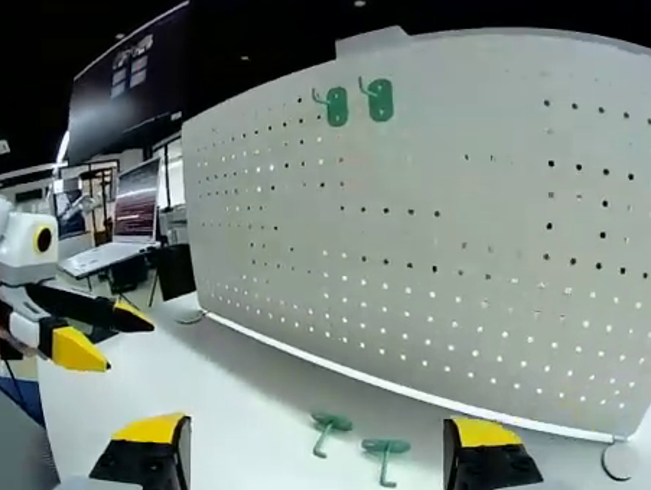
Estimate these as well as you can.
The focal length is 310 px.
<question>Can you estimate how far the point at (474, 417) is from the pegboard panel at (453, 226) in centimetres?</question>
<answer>Straight line: 20.5 centimetres.</answer>
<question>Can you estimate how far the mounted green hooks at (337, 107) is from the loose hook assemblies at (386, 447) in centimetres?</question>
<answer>Straight line: 33.7 centimetres.</answer>
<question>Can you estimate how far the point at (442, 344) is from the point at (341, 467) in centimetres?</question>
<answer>Straight line: 15.5 centimetres.</answer>
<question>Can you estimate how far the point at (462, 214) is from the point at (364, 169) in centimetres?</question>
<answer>Straight line: 10.7 centimetres.</answer>
